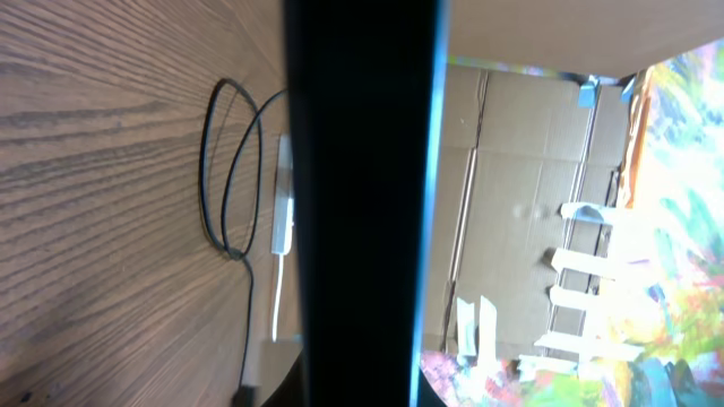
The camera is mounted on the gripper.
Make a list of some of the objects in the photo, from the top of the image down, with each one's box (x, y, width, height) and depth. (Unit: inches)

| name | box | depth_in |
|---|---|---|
| brown cardboard sheet | [449, 0, 275, 78] | 25.3 |
| brown cardboard sheet | [456, 72, 135, 286] | 38.8 |
| white power strip | [272, 135, 22, 121] | 24.6 |

